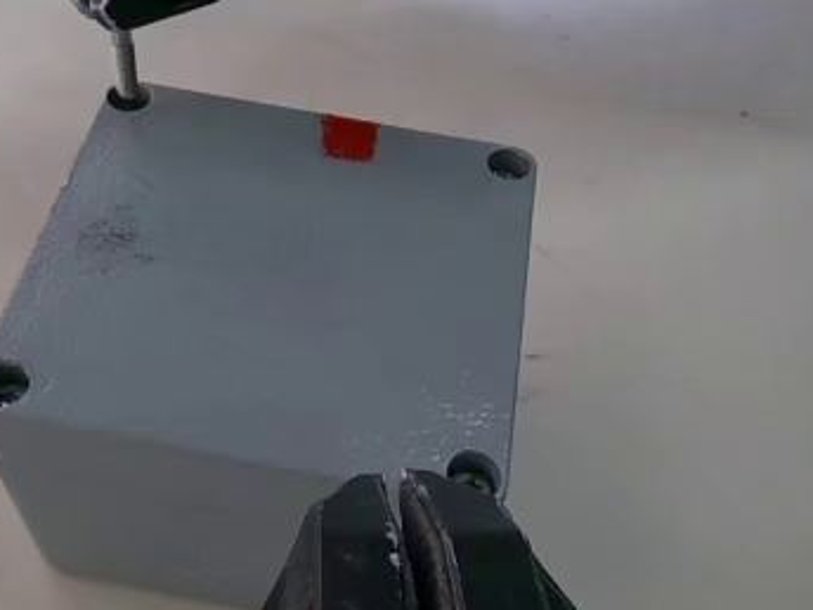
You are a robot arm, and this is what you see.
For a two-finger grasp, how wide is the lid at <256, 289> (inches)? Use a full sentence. To fit around the lid at <256, 289>, the fingers should spread 2.9 inches.
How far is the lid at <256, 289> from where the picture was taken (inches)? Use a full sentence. The range from the camera to the lid at <256, 289> is 5.6 inches.
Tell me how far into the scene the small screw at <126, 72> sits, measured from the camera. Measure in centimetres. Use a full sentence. The small screw at <126, 72> is at a depth of 15.7 centimetres.
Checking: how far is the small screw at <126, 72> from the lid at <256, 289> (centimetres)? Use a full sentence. The distance from the small screw at <126, 72> to the lid at <256, 289> is 4.8 centimetres.
